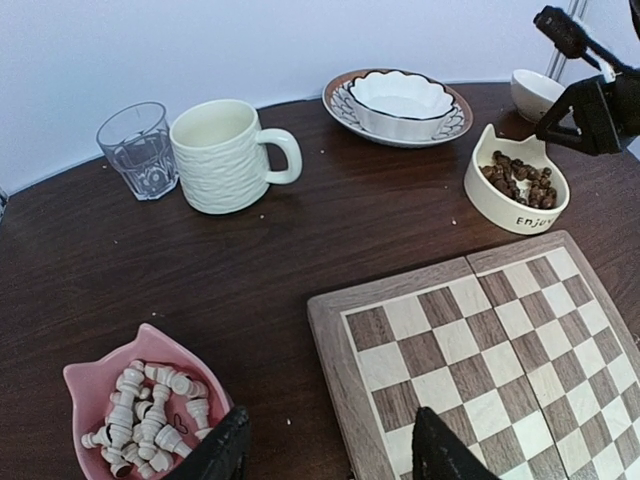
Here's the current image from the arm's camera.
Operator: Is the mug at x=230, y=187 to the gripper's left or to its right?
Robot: left
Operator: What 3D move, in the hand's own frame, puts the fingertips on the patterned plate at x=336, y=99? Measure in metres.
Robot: right: 0.004 metres, up: 0.097 metres, forward: 0.399 metres
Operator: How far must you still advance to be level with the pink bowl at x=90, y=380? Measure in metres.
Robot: approx. 0.070 metres
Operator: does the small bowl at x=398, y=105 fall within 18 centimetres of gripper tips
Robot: no
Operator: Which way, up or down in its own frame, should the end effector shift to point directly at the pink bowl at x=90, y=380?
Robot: down
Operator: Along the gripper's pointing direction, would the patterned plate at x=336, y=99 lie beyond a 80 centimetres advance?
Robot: no
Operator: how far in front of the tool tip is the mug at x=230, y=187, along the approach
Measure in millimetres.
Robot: approx. 246 millimetres
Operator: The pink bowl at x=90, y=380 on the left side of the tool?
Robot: yes
